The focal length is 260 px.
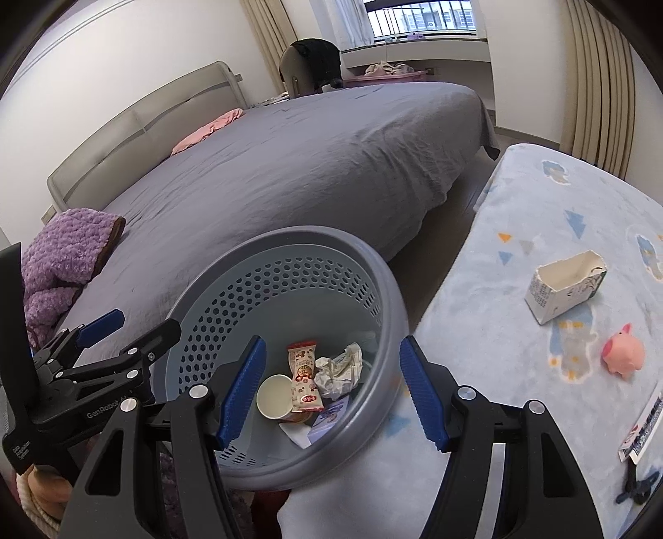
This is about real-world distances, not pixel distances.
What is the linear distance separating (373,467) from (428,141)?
657mm

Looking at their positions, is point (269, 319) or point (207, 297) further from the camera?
point (269, 319)

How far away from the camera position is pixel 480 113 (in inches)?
27.84

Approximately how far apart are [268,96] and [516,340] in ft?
9.863

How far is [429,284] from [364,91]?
0.859 m

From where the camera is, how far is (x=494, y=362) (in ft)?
0.488

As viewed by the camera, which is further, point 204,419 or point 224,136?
point 224,136

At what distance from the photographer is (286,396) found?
0.356 metres

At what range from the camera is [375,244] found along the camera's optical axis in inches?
20.30

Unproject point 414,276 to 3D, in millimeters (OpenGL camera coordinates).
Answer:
(252, 20, -769)

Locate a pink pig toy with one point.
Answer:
[624,350]

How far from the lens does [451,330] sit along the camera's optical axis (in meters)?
0.176

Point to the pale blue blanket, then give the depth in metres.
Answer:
[518,207], 0.236 metres

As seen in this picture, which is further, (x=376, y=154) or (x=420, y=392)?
(x=376, y=154)

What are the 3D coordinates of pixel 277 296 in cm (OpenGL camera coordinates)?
(-7.8, -1.8, -35.0)

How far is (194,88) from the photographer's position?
1.453 metres

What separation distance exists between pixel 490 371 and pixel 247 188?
0.418 m

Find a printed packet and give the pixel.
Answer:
(642, 431)

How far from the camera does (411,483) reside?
0.377ft

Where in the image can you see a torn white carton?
(566, 286)

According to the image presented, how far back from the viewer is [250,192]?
382 mm
